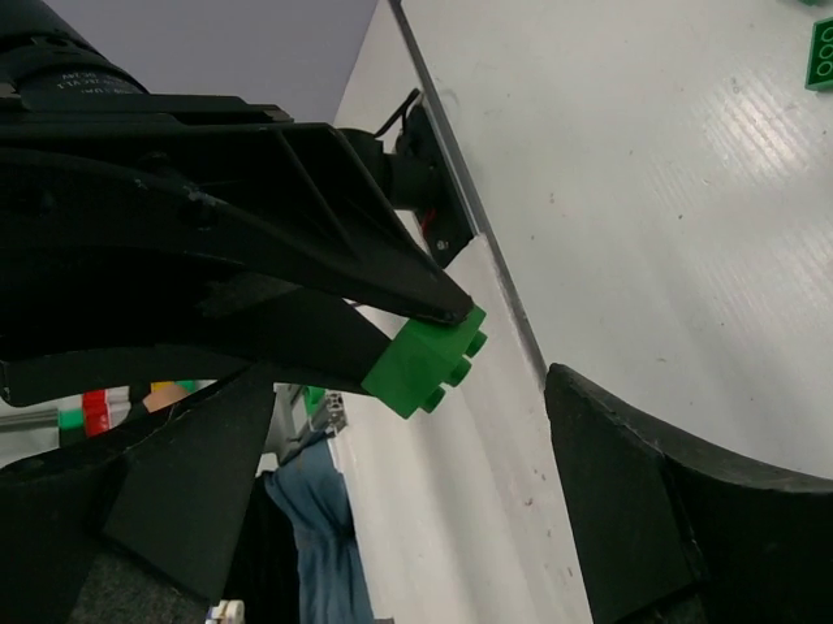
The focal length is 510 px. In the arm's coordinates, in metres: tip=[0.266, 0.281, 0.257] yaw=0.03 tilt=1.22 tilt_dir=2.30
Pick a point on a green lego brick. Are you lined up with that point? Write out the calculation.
Green lego brick: pixel (426, 356)
Going straight down, the gripper lands at: (418, 371)
Offset right in the image ≈ 0.003 m
Offset up in the image ≈ 0.004 m
Image right, in the arm's axes = (cos(yaw), sin(yaw)) = (cos(0.03), sin(0.03)) = (1.000, 0.030)
Image up, in the arm's axes = (-sin(yaw), cos(yaw)) = (-0.030, 1.000)
Move = offset right × image right + offset up × image up = 0.003 × (1.000, 0.030) + 0.004 × (-0.030, 1.000) = (0.003, 0.004) m
Target = tip + move = (0.266, 0.281) + (0.003, 0.004) = (0.269, 0.285) m
Distance to move = √(0.003² + 0.004²) = 0.005 m
Lined up (within 0.02 m)? 0.005 < 0.02, so yes
